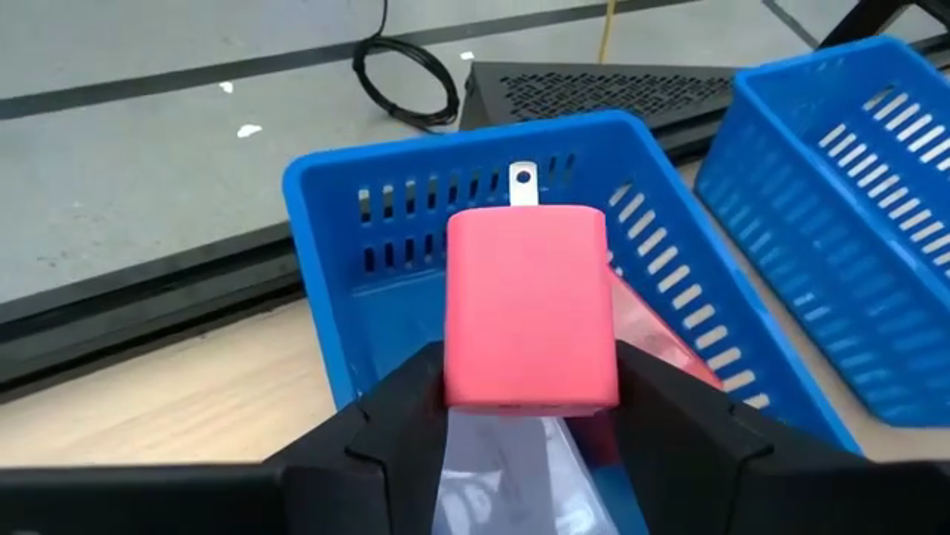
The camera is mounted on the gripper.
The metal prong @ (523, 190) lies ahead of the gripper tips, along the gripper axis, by 0.038 meters.
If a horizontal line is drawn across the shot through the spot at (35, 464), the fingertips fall above it.
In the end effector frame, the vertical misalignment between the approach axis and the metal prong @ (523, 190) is 0.031 meters up.
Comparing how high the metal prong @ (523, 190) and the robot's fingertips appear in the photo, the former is higher.
